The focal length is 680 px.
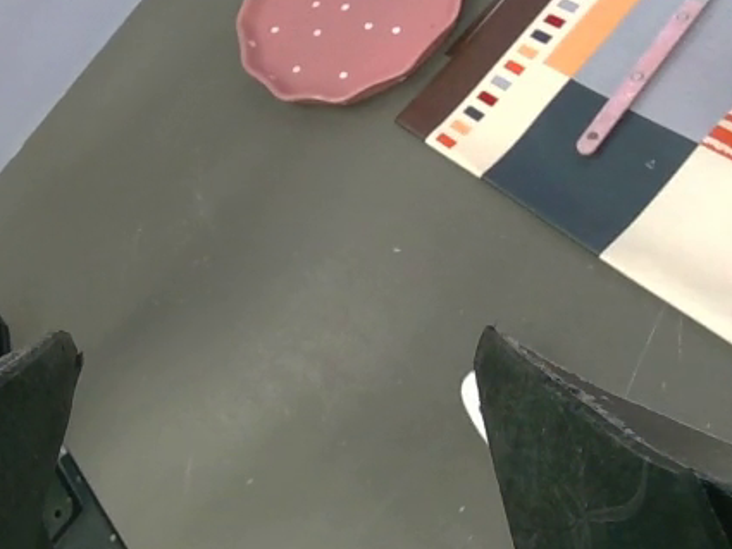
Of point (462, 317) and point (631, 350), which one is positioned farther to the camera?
point (462, 317)

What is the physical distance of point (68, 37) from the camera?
66.9 cm

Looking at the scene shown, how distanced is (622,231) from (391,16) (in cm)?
24.1

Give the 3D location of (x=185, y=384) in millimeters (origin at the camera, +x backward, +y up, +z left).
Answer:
(-494, -82, 135)

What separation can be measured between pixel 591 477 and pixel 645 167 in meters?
0.364

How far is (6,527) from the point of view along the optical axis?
0.107 meters

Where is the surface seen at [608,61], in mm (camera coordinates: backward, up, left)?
(-453, 140, -157)

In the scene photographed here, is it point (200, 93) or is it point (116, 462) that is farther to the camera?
point (200, 93)

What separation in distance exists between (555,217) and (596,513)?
353mm

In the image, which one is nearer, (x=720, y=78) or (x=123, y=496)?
(x=720, y=78)

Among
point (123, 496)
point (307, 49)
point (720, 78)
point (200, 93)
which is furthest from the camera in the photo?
point (200, 93)

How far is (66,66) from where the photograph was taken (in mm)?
687

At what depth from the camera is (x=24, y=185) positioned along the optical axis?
635 mm

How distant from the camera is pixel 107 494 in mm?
489

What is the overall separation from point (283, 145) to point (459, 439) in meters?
0.262

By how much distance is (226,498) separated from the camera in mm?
455

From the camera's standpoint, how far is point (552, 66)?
46.8 cm

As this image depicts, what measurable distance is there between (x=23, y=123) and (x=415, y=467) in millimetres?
565

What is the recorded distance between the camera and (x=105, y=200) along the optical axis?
0.586m

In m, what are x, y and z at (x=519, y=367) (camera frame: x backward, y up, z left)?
(-0.127, -0.017, -0.028)

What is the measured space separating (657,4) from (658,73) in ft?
0.172

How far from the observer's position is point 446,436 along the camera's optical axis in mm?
417

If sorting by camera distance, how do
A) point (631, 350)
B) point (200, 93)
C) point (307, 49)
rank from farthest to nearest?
1. point (200, 93)
2. point (307, 49)
3. point (631, 350)
